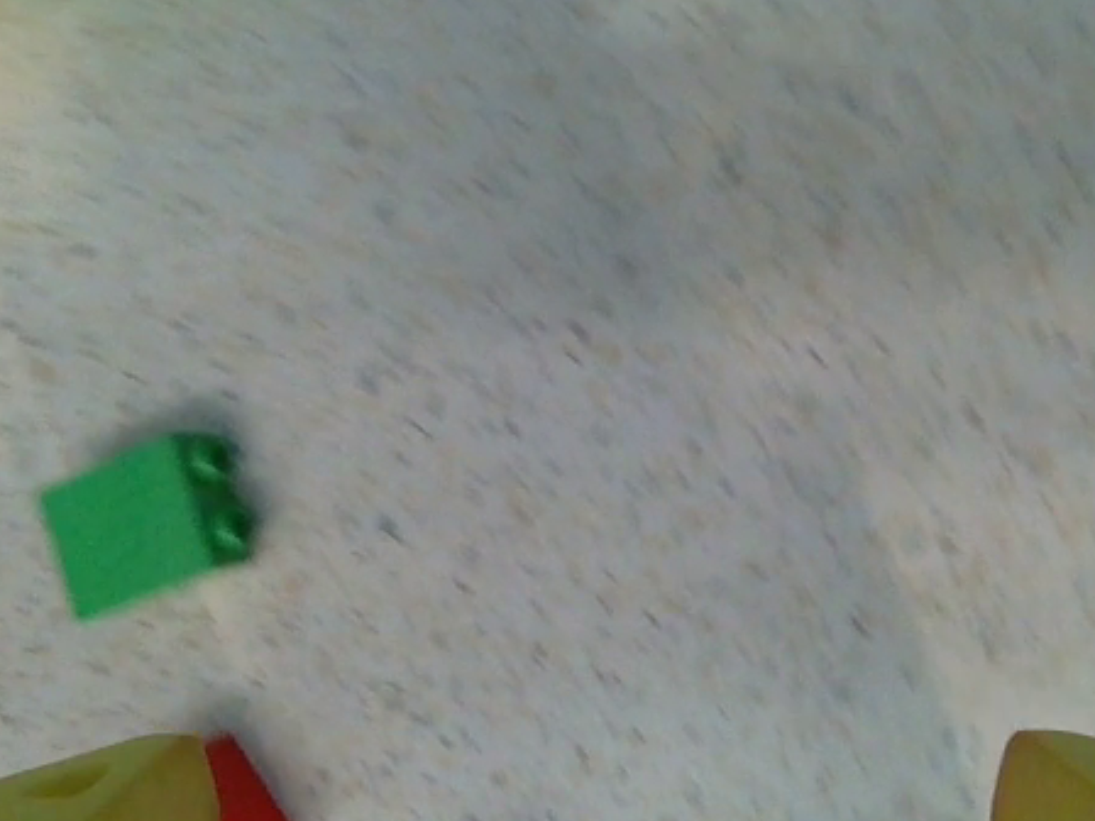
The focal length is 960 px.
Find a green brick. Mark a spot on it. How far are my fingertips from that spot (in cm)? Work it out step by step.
Where the fingertips would meet: at (601, 783), depth ~ 9.3 cm
Green brick: at (157, 516), depth ~ 20.3 cm
Ahead = object depth - fingertip depth = 20.3 - 9.3 = 11.0 cm
Right of the fingertips ~ -9.3 cm
Down from the fingertips ~ -1.6 cm
Distance = sqrt(ahead**2 + right**2 + down**2) = sqrt(11.0**2 + (-9.3)**2 + (-1.6)**2) = 14.5 cm
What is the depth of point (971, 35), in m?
0.18
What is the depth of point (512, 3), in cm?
19.9
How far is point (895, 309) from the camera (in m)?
0.18
